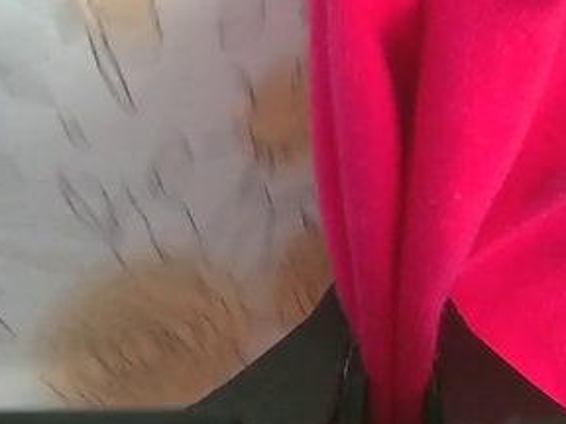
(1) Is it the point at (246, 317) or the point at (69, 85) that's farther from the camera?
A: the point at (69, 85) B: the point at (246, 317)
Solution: B
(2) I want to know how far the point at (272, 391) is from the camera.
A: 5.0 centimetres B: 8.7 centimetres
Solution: B
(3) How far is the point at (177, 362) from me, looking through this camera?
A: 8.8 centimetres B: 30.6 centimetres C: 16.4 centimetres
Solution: C
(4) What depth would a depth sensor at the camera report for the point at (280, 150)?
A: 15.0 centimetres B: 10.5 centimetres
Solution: A
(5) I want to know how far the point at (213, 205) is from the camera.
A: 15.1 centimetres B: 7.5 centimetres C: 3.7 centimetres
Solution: A
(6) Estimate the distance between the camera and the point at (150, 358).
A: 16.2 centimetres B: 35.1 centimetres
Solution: A
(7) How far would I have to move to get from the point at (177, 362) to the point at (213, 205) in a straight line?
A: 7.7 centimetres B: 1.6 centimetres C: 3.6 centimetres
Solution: C
